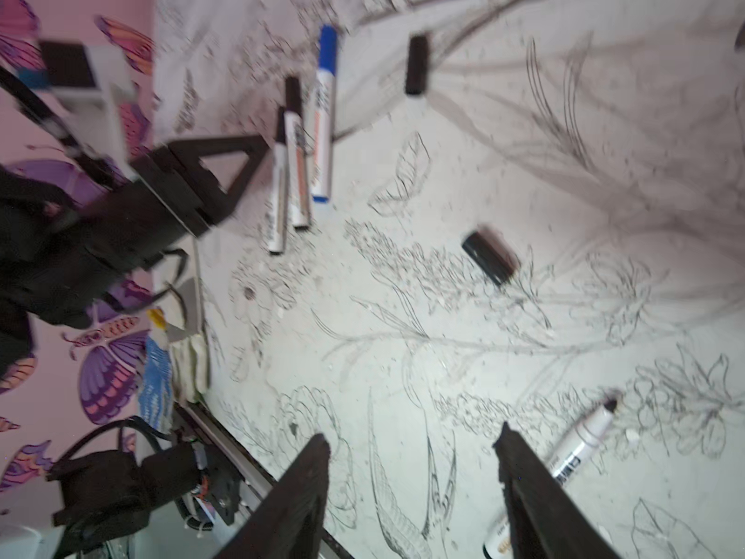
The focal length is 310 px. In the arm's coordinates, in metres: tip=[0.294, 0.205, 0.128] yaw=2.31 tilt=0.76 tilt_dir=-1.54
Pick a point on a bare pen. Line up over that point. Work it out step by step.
Bare pen: at (585, 436)
Going straight down, the gripper lands at: (525, 360)
Offset right in the image: about 0.034 m
Offset up in the image: about -0.030 m
Image right, in the arm's axes = (cos(yaw), sin(yaw)) = (cos(2.31), sin(2.31)) = (-0.674, 0.739)
Image up, in the arm's axes = (-sin(yaw), cos(yaw)) = (-0.739, -0.674)
Move = offset right * image right + offset up * image up = 0.034 * (-0.674, 0.739) + (-0.030) * (-0.739, -0.674) = (-0.001, 0.045) m
Goal = tip + move = (0.294, 0.205) + (-0.001, 0.045) = (0.293, 0.250) m
Length of the move = sqrt((-0.001)^2 + 0.045^2) = 0.045 m
Already lined up (within 0.02 m)? 0.045 >= 0.02, so no
